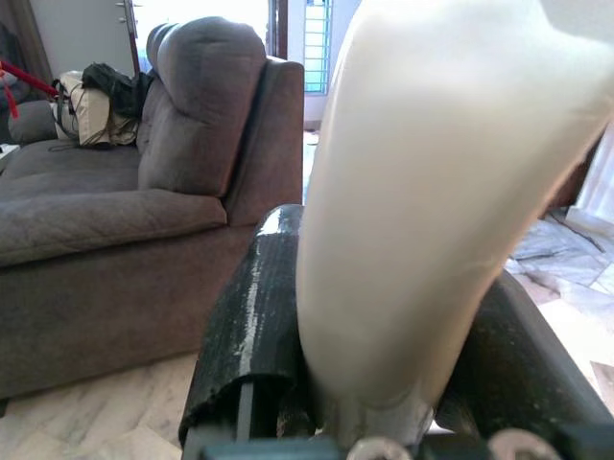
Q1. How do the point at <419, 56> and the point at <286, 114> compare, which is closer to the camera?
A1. The point at <419, 56> and the point at <286, 114> differ in depth, and the closer of them is the point at <419, 56>.

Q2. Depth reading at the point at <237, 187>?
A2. The point at <237, 187> has a depth from the camera of 34.5 in.

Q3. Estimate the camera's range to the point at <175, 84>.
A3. The image puts the point at <175, 84> at a depth of 33.1 in.

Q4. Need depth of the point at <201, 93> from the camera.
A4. The distance from the camera to the point at <201, 93> is 31.4 in.

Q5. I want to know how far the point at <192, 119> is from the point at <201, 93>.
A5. The Euclidean distance from the point at <192, 119> to the point at <201, 93> measures 2.4 in.

